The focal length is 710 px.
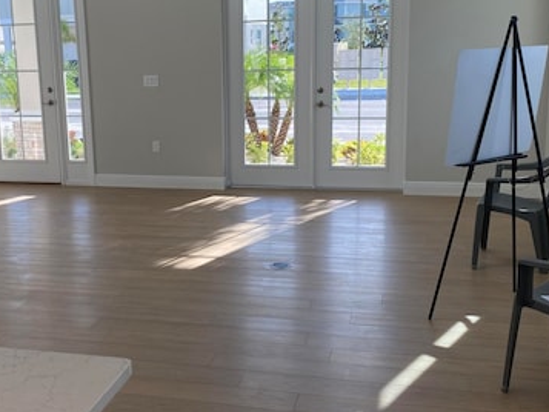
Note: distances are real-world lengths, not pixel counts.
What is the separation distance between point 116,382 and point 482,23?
19.9 feet

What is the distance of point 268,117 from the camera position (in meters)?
7.25

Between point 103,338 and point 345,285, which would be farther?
point 345,285

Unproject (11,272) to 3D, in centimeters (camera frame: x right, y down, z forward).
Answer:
(-176, 45, 466)

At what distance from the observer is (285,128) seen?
7.25 meters

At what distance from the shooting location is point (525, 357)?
11.2ft

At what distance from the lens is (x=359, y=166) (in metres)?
7.20

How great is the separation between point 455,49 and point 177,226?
303 cm

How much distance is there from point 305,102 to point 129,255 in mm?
2823

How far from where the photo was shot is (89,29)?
7.23 meters

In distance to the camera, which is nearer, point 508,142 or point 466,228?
point 508,142

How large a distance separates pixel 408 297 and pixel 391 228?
5.28ft

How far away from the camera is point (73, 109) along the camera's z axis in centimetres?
750

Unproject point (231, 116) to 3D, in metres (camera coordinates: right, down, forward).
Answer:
(-0.45, -0.93, 7.32)

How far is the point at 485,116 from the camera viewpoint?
146 inches

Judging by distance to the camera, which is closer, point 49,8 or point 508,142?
point 508,142

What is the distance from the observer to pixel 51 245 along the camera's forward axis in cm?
535

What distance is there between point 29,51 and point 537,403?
20.5 ft

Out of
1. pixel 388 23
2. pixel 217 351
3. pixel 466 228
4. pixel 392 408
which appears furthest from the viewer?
pixel 388 23

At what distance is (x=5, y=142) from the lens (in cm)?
769

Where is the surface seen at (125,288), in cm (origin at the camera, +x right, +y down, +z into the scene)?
(-93, 51, 437)

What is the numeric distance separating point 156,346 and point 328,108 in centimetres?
409

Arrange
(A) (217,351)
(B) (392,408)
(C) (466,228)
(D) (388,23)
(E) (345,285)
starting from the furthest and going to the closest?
(D) (388,23) > (C) (466,228) > (E) (345,285) > (A) (217,351) > (B) (392,408)
